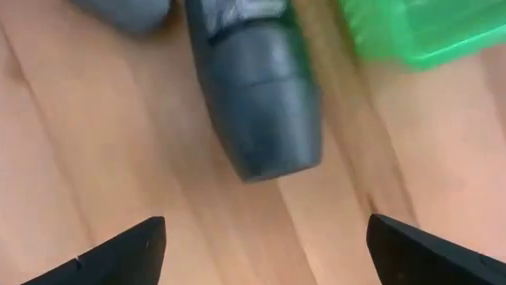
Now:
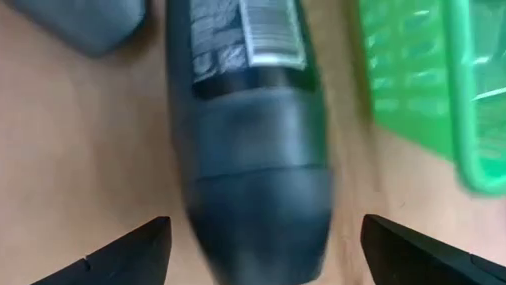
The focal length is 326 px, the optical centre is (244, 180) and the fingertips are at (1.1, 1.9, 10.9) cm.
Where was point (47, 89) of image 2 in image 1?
[112, 72]
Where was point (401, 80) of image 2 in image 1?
[360, 12]
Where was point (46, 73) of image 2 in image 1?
[110, 60]
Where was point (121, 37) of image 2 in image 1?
[157, 23]
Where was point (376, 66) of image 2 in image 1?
[348, 10]
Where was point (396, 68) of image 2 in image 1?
[356, 5]
